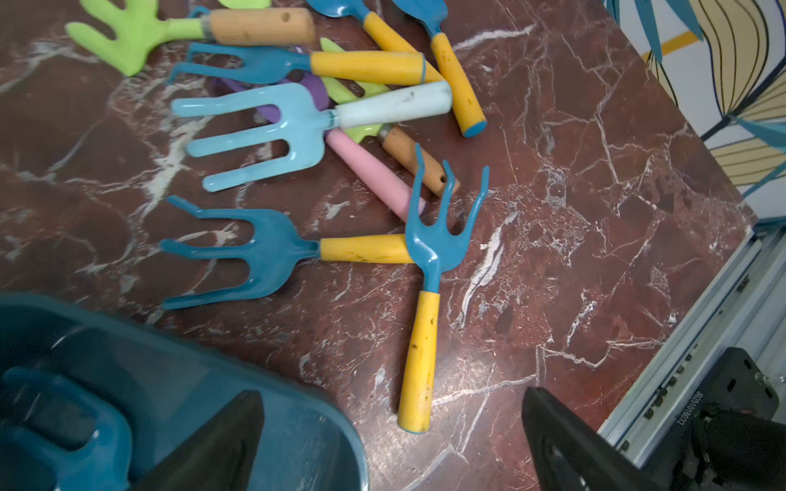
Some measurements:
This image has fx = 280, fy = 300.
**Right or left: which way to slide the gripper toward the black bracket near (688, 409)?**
right

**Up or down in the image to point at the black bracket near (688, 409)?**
down

